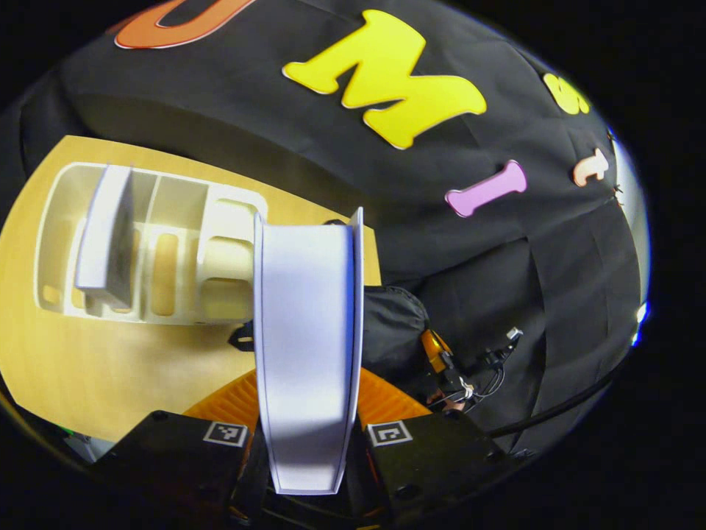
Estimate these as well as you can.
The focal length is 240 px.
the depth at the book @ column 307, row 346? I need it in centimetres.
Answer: About 8.6 cm
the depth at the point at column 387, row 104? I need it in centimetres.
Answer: About 34.6 cm
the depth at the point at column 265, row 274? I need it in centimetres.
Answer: About 8.5 cm
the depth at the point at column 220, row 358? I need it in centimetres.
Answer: About 34.8 cm
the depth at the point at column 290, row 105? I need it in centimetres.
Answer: About 32.6 cm
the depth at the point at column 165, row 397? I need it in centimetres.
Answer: About 23.7 cm
